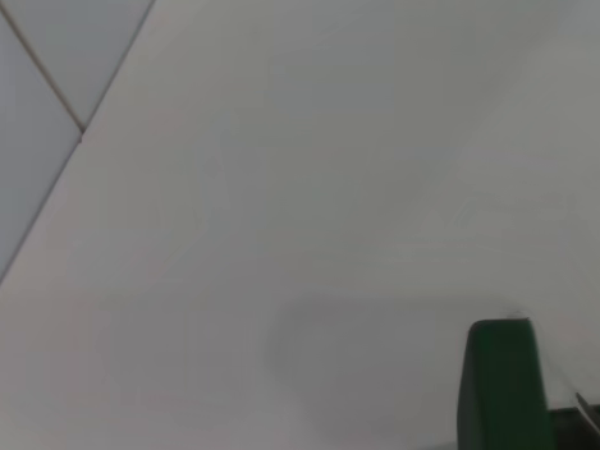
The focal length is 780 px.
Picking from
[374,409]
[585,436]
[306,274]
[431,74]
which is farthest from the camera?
[431,74]

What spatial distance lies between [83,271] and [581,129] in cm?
23.8

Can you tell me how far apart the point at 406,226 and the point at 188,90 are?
0.550ft

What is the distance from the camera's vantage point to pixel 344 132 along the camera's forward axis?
387mm

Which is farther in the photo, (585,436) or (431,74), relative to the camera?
(431,74)

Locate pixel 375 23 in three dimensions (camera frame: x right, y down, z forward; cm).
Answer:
(4.2, -11.3, 43.6)

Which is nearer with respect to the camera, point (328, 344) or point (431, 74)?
point (328, 344)

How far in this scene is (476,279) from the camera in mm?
314

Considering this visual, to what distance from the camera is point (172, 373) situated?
0.323 metres

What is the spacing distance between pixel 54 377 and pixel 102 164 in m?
0.128

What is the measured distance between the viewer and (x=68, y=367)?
13.33 inches

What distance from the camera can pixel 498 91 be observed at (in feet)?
1.239

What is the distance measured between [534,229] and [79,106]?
0.841ft

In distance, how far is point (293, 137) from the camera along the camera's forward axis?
0.394 m

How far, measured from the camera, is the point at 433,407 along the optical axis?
285 mm

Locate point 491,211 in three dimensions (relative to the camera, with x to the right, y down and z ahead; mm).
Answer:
(82, -6, 334)

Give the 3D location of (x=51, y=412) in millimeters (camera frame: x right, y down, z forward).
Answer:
(-102, 77, 326)

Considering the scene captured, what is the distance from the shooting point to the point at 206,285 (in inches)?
13.68

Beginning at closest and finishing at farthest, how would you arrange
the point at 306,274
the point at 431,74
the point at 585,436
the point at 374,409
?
the point at 585,436 → the point at 374,409 → the point at 306,274 → the point at 431,74

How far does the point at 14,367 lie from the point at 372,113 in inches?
8.09

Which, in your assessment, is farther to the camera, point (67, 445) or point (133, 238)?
point (133, 238)

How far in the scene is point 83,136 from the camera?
0.438m

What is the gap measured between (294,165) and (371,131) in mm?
42
